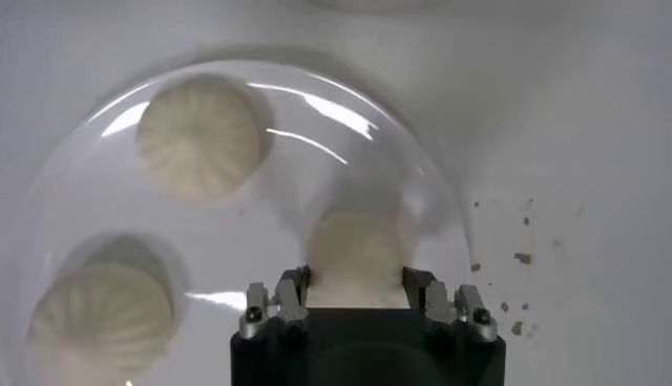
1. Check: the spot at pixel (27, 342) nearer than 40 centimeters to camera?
Yes.
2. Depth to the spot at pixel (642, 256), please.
The spot at pixel (642, 256) lies at roughly 29.7 centimeters from the camera.
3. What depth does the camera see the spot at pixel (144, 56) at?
The distance between the lens and the spot at pixel (144, 56) is 26.5 centimeters.
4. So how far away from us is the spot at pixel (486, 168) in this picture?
The depth of the spot at pixel (486, 168) is 28.6 centimeters.
